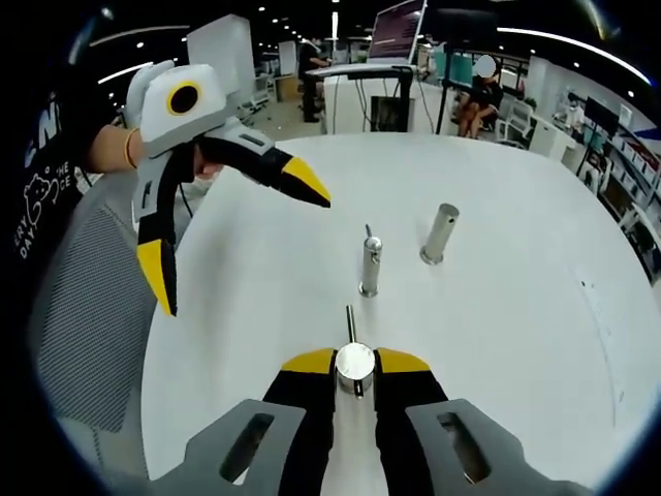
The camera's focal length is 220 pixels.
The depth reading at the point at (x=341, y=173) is 34 centimeters.
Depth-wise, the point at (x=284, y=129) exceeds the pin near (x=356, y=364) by 264 centimeters.
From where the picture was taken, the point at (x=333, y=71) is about 38 centimeters away.
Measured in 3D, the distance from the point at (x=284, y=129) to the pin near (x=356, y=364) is 334 centimeters.
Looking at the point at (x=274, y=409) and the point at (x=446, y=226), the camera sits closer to the point at (x=274, y=409).
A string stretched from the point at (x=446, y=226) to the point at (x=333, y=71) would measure 46 centimeters.
